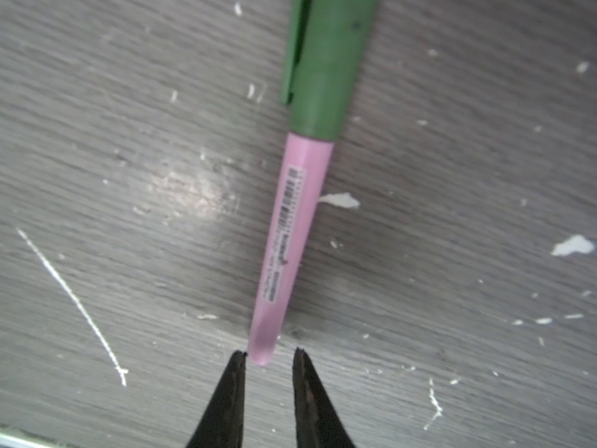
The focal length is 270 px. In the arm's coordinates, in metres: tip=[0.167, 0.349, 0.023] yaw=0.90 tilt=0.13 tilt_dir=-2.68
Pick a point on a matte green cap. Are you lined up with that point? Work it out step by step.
Matte green cap: pixel (327, 54)
Spot straight below the gripper: (269, 358)
Offset right in the image ≈ 0.013 m
Offset up in the image ≈ 0.091 m
Image right, in the arm's axes = (cos(yaw), sin(yaw)) = (cos(0.90), sin(0.90)) = (0.622, 0.783)
Image up, in the arm's axes = (-sin(yaw), cos(yaw)) = (-0.783, 0.622)
Move = offset right × image right + offset up × image up = 0.013 × (0.622, 0.783) + 0.091 × (-0.783, 0.622) = (-0.063, 0.067) m
Target = tip + move = (0.167, 0.349) + (-0.063, 0.067) = (0.104, 0.416) m
Length of the move = √((-0.063)² + 0.067²) = 0.092 m
Lined up (within 0.02 m)? 0.092 ≥ 0.02, so no
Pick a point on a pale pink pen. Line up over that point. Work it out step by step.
Pale pink pen: pixel (288, 222)
Spot straight below the gripper: (269, 358)
Offset right in the image ≈ 0.005 m
Offset up in the image ≈ 0.053 m
Image right, in the arm's axes = (cos(yaw), sin(yaw)) = (cos(0.90), sin(0.90)) = (0.622, 0.783)
Image up, in the arm's axes = (-sin(yaw), cos(yaw)) = (-0.783, 0.622)
Move = offset right × image right + offset up × image up = 0.005 × (0.622, 0.783) + 0.053 × (-0.783, 0.622) = (-0.038, 0.037) m
Target = tip + move = (0.167, 0.349) + (-0.038, 0.037) = (0.129, 0.386) m
Length of the move = √((-0.038)² + 0.037²) = 0.053 m
Lined up to begin with (within 0.02 m)? 0.053 ≥ 0.02, so no
